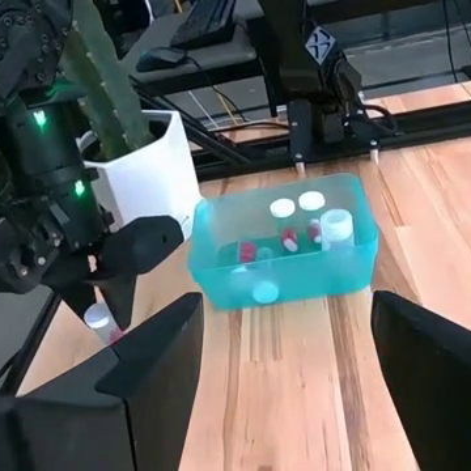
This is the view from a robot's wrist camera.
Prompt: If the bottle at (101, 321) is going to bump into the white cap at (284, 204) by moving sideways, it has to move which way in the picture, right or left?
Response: right

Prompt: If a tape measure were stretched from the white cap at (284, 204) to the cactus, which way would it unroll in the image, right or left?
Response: left

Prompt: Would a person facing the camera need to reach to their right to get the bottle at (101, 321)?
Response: yes

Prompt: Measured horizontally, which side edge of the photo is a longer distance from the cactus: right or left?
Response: right

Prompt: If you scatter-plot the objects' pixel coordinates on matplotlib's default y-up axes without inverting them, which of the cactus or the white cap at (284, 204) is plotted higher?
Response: the white cap

